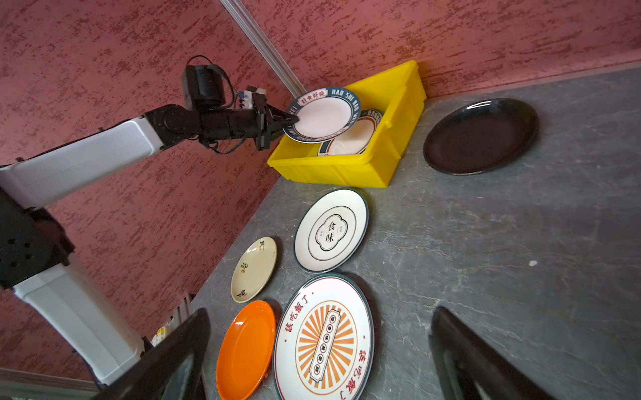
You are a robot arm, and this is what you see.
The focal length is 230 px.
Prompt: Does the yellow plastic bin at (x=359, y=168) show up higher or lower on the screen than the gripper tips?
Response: Higher

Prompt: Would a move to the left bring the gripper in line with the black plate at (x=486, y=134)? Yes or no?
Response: No

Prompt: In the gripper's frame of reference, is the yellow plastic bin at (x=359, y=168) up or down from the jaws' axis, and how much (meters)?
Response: Down 0.058 meters

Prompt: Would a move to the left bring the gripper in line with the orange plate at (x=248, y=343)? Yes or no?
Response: Yes

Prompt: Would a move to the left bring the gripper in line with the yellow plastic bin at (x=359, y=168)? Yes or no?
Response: No

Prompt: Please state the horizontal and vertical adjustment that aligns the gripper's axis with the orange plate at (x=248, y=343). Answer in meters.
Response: Left 0.126 meters, down 0.339 meters

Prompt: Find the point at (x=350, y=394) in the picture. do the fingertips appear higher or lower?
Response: Higher

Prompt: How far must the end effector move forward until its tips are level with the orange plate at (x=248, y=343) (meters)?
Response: 0.199 meters

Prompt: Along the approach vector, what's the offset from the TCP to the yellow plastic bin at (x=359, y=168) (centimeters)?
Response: 32.4 centimeters

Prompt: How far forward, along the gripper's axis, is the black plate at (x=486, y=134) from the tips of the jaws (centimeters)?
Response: 29.5 centimeters

